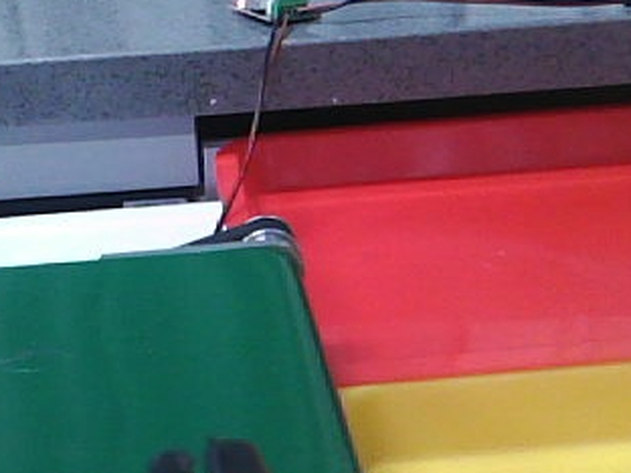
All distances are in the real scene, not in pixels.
The vector from pixel column 336, row 423 to pixel column 506, row 104 has a length of 354 millimetres.
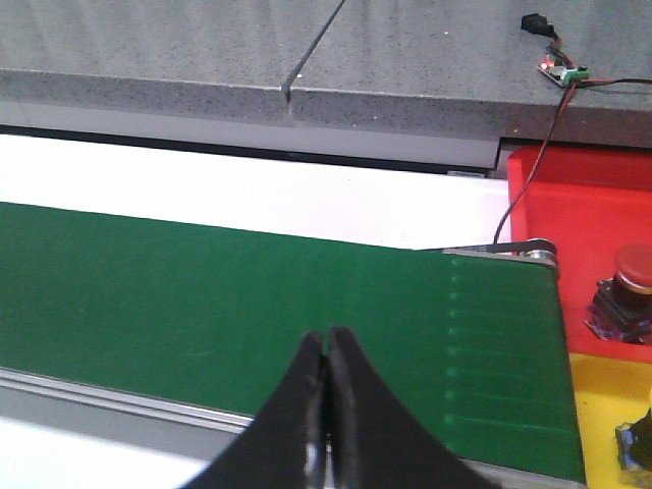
The vector from pixel column 467, row 456 to pixel column 257, row 310 has a length of 154 millimetres.
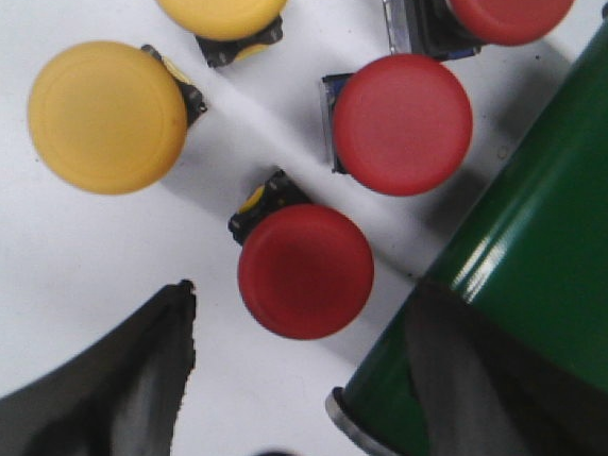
The vector from pixel column 426, row 79 to pixel column 333, row 445 has a length of 175 millimetres.
